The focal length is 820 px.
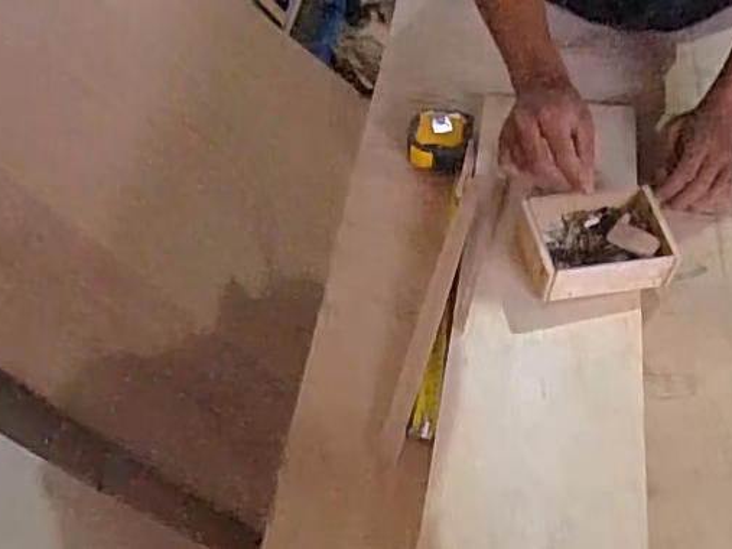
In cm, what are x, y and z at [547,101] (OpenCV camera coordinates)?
(18.9, -17.9, 84.6)

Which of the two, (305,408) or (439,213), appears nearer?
(305,408)

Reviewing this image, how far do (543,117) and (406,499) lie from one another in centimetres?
40.5

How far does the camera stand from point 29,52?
1609mm

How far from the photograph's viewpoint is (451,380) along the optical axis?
0.79 metres

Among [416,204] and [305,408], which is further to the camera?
[416,204]

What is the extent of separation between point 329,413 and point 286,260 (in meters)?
0.92

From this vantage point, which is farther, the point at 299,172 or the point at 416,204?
the point at 299,172

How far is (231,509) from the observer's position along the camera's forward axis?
1296mm

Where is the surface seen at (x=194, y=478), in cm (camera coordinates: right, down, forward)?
(-26.7, 31.8, 128.9)

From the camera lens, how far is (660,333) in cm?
82.3

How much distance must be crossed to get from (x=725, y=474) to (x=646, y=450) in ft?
0.26

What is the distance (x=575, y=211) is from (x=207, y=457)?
2.368ft

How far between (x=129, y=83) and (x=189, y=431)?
81.3cm

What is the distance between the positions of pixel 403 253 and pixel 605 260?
0.21m

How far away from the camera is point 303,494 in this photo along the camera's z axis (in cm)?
73.7

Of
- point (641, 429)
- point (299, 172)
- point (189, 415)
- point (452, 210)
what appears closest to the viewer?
point (641, 429)

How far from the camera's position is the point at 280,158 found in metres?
1.85

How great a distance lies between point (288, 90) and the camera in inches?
74.44

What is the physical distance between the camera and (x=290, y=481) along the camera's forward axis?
0.75m

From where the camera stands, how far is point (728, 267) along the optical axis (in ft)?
2.88

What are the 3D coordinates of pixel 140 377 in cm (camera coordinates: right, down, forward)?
(-34.5, 15.8, 127.2)

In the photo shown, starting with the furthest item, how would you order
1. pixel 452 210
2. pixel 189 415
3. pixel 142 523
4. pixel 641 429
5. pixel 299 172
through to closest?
pixel 299 172, pixel 189 415, pixel 142 523, pixel 452 210, pixel 641 429
